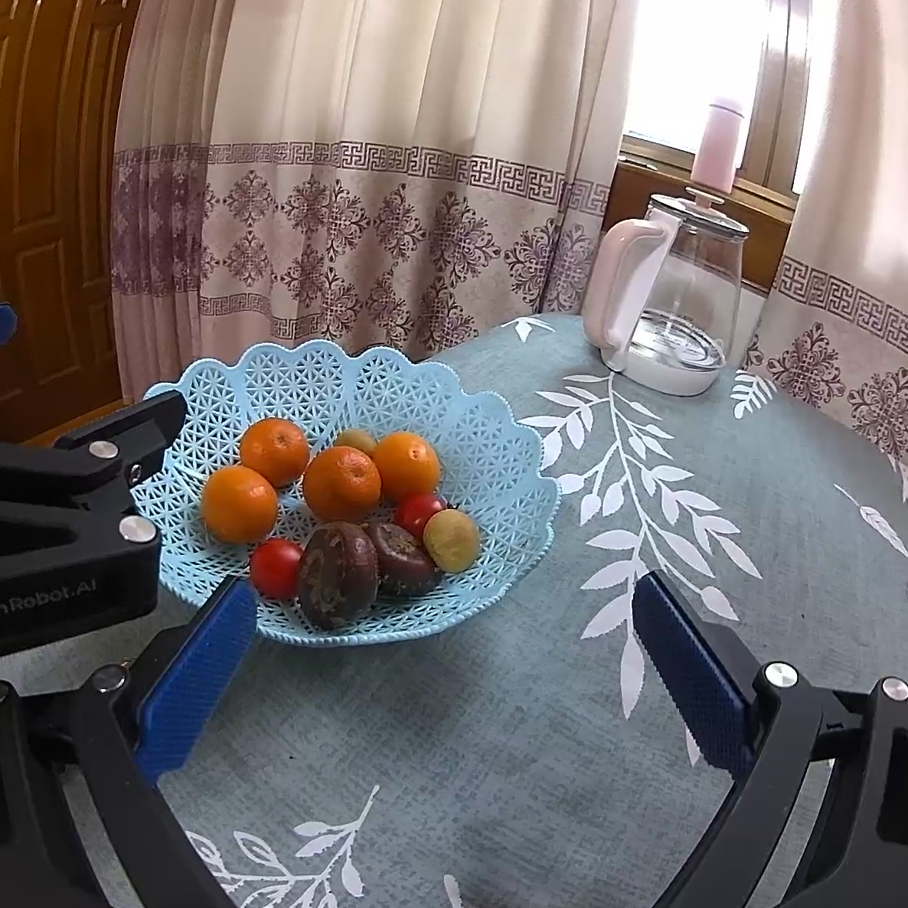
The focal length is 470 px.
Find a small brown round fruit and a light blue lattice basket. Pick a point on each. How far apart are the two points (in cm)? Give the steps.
Small brown round fruit: pixel (450, 534), depth ≈ 21.1 cm
Light blue lattice basket: pixel (315, 385), depth ≈ 30.0 cm
Difference across the image ≈ 11.8 cm
Depth difference = 30.0 − 21.1 = 8.9 cm
Distance = √(difference across the image² + depth difference²) = √(11.8² + 8.9²) = 14.8 cm
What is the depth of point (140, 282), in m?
1.150
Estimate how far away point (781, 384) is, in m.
0.526
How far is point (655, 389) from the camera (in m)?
0.452
